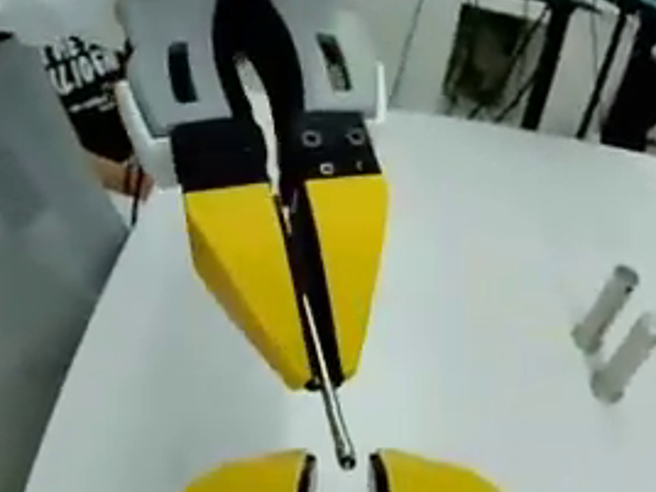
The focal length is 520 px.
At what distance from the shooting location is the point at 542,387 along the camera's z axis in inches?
11.98

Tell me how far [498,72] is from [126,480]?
83.92 inches

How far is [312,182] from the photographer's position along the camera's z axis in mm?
124

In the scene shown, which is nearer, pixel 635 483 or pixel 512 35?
pixel 635 483

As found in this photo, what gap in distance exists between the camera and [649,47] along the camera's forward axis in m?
1.95

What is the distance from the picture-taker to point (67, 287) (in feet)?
1.07

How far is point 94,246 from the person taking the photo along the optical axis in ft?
1.14

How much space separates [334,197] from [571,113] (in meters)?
2.16

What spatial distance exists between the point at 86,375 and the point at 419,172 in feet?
1.14

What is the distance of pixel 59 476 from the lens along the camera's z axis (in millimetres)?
221

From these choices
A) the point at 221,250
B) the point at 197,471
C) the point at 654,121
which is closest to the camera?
the point at 221,250

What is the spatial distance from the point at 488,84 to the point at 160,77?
215.3 centimetres

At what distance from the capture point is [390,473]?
98 mm

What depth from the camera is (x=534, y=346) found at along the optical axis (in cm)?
33.2

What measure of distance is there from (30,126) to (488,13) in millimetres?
1929

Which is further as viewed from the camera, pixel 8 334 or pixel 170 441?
pixel 8 334

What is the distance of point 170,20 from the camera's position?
141mm

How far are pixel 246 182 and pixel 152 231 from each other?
283 millimetres

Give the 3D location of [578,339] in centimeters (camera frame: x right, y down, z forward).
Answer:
(17.8, 6.7, 33.6)

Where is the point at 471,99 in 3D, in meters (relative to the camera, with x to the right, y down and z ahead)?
(0.612, -0.620, 2.098)

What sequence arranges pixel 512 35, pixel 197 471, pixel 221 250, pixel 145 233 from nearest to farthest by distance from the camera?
pixel 221 250
pixel 197 471
pixel 145 233
pixel 512 35

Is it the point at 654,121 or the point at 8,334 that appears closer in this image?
the point at 8,334

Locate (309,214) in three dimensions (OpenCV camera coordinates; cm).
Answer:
(-0.4, -0.7, 12.2)
